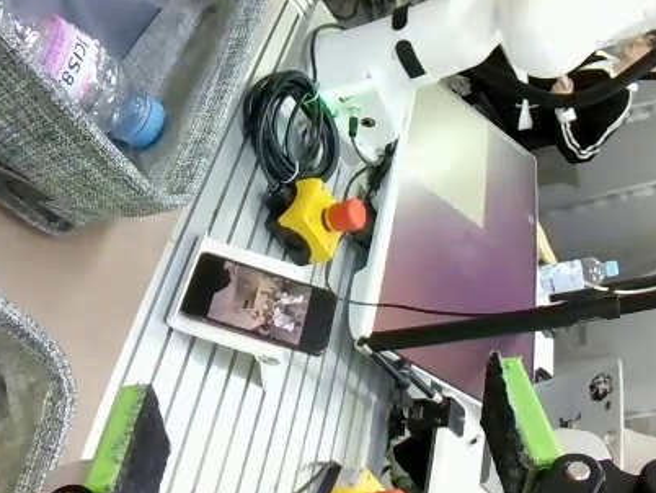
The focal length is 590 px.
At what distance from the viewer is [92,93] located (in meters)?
0.30

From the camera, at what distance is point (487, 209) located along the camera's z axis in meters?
1.04

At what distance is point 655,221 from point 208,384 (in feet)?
9.30

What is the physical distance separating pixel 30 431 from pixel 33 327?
55 mm

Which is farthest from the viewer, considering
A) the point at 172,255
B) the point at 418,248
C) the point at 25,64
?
the point at 418,248

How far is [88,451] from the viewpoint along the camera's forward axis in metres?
0.31

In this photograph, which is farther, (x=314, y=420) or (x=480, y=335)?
(x=314, y=420)

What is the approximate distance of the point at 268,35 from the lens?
0.79 meters

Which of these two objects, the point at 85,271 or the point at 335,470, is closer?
the point at 85,271

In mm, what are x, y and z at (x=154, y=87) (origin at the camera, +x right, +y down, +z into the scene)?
(-122, -112, 394)

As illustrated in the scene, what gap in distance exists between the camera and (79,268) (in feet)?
1.08

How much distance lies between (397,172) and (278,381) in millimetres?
405

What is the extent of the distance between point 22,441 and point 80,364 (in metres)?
0.08

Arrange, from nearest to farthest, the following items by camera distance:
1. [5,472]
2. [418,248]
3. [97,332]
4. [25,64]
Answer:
[25,64]
[5,472]
[97,332]
[418,248]

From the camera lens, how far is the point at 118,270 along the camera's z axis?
353 mm

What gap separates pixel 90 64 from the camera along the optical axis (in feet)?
0.97

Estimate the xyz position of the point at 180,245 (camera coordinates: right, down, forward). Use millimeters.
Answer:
(-151, -1, 593)

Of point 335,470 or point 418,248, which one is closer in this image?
point 335,470

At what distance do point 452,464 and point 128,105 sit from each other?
66.5 centimetres

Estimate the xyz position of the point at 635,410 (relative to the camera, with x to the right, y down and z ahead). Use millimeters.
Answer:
(1461, 777, 2473)

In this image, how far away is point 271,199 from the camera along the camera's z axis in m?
0.72

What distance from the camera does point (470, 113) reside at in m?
1.14

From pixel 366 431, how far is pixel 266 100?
1.536 feet
